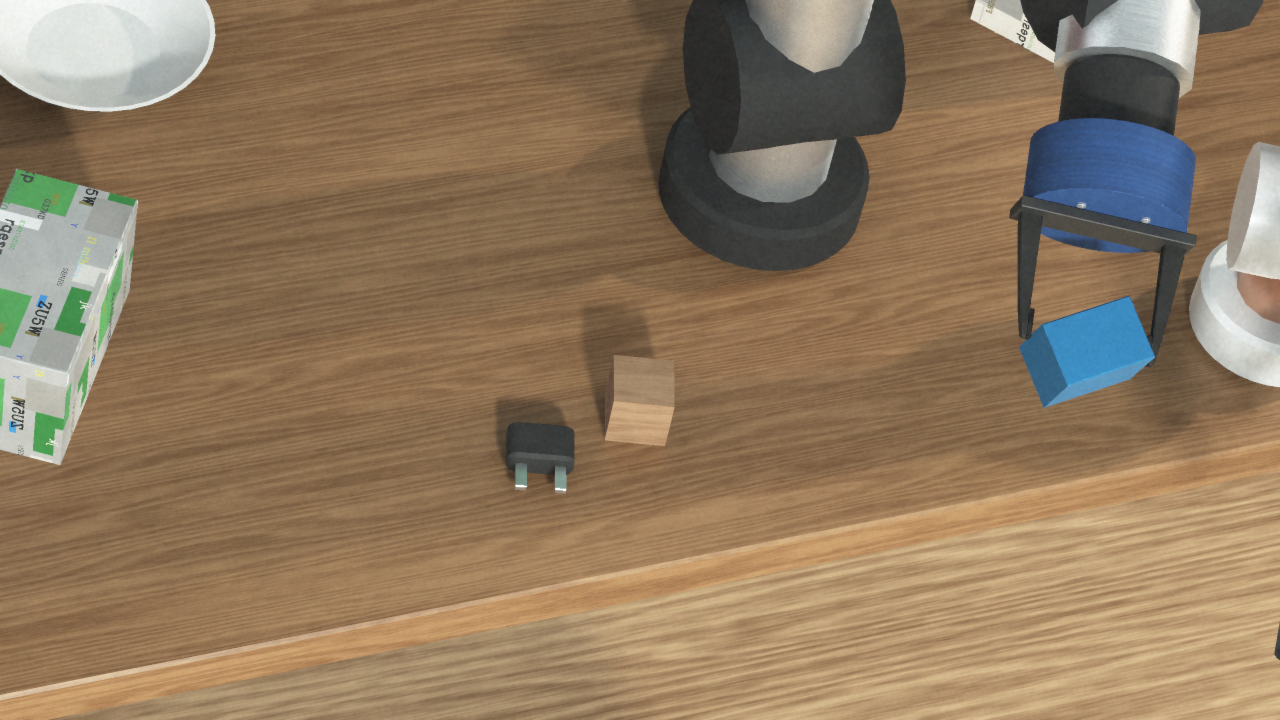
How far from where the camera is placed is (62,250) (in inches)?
89.41

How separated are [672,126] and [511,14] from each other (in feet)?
0.493

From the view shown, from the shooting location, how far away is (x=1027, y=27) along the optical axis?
259.7 centimetres

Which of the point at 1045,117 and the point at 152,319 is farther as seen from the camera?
the point at 1045,117

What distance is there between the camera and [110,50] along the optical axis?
247.9 cm

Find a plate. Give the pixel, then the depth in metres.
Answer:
[104, 50], 2.478 metres

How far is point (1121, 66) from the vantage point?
2.092m

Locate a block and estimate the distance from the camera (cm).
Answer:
(639, 400), 232.1 cm

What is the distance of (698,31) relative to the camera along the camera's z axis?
239.7 cm

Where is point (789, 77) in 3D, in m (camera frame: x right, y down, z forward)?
(0.084, -0.159, 2.353)

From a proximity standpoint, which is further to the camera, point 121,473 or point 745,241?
point 745,241

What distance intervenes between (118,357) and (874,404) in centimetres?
43.1

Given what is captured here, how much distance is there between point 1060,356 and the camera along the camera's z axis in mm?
2048

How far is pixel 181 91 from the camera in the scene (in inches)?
97.29

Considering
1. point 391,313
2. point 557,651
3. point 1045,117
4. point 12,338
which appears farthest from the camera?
point 557,651

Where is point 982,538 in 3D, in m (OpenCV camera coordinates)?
(0.258, 0.135, 3.145)

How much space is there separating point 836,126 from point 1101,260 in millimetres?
212

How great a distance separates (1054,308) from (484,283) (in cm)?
34.0

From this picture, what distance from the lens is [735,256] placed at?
7.998 feet
